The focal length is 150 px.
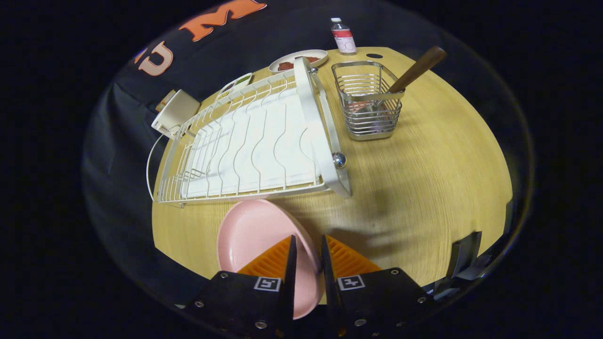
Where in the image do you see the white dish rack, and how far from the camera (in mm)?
(254, 141), 269 mm

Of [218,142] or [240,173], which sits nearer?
[240,173]

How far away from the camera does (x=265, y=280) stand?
0.213 feet

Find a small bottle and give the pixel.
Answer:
(343, 36)

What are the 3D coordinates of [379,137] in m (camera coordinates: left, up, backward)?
(-0.100, 0.059, -0.186)

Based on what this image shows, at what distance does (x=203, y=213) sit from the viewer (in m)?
0.27

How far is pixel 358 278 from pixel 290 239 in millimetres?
84

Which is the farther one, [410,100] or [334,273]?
[410,100]

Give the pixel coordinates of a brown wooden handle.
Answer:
(414, 71)

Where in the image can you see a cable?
[147,169]

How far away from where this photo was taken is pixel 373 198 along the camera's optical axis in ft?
0.57

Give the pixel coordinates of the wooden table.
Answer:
[438, 188]

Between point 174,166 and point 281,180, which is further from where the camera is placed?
point 174,166

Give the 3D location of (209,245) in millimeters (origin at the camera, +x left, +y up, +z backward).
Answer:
(191, -158, -233)

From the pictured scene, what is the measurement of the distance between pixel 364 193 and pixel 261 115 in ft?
0.85

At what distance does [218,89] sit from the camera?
1.866ft

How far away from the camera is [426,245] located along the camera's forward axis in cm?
12.5

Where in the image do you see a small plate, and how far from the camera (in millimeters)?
(234,85), 411 millimeters

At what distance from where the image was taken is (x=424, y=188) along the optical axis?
15.3 centimetres

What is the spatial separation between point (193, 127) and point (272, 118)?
1.286 ft

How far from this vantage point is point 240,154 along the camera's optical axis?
27.1 centimetres

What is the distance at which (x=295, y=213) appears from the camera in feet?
0.66

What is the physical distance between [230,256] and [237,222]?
0.223ft
